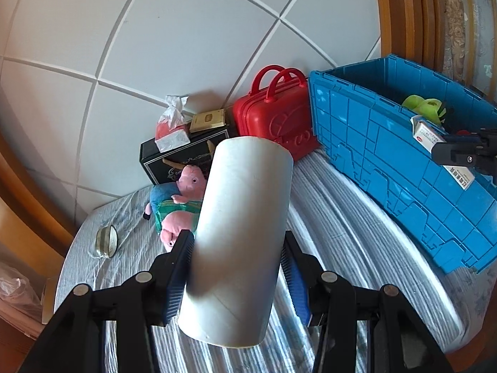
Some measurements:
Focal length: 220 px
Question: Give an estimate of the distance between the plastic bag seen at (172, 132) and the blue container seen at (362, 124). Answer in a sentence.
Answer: They're about 45.3 cm apart.

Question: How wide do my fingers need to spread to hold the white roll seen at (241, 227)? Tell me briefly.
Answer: Close to 4.1 cm.

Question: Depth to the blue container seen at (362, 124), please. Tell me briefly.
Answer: Approximately 38.6 cm.

